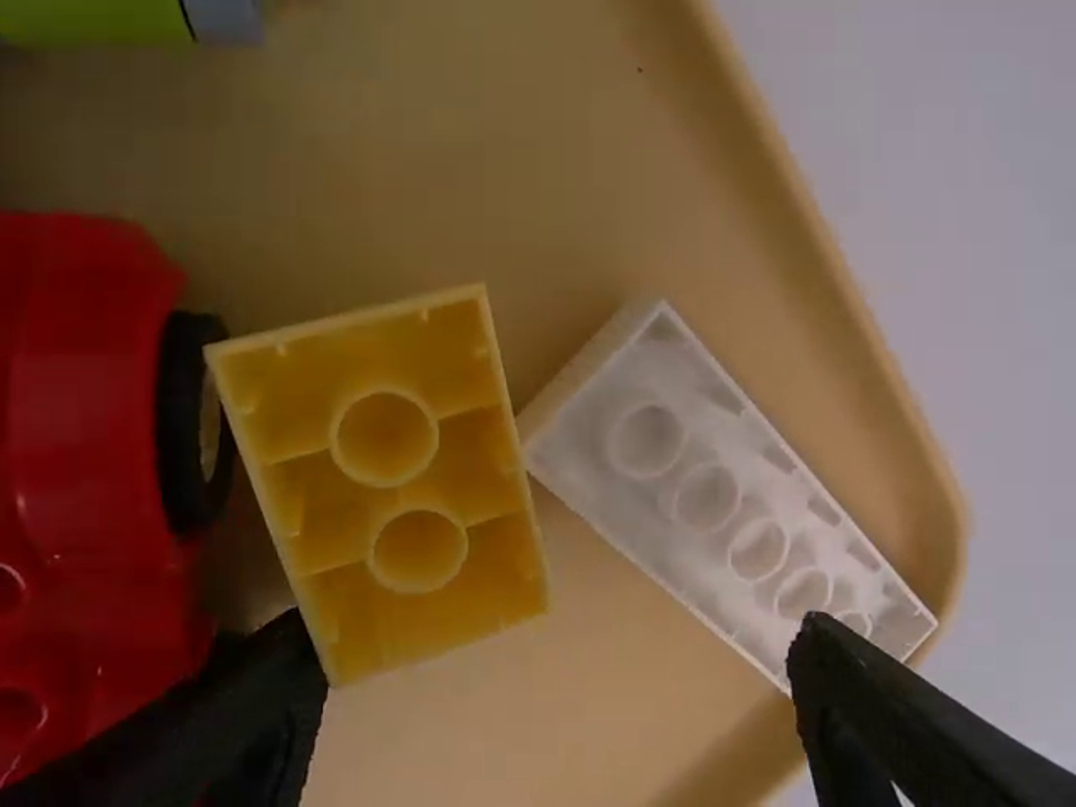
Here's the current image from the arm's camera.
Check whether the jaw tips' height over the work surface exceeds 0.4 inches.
Yep.

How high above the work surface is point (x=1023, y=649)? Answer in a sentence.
It's 0.0 inches up.

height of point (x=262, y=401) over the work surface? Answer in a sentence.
It's 0.8 inches up.

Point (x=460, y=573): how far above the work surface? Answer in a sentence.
Its height is 0.8 inches.

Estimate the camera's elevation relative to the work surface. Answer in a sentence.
The camera is at 4.0 inches.

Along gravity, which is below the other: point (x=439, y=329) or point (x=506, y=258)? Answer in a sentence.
Point (x=506, y=258) is lower.

